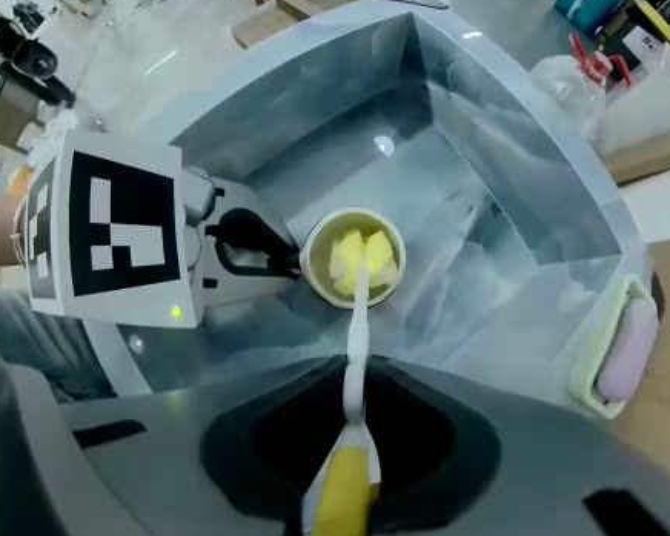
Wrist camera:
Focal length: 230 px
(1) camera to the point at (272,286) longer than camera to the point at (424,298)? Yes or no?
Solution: no
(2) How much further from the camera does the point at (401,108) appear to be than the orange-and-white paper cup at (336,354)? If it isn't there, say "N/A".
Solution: N/A
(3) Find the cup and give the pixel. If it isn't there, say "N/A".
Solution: (352,255)
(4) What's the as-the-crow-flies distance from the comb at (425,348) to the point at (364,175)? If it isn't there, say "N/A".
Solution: N/A
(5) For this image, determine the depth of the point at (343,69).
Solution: Close to 19.3 cm.
